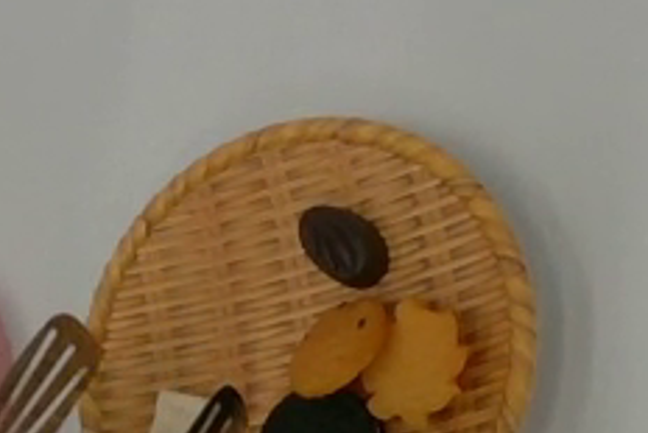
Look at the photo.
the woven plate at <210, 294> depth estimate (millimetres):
422
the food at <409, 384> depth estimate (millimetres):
363
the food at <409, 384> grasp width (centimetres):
3
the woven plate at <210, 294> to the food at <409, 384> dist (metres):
0.10
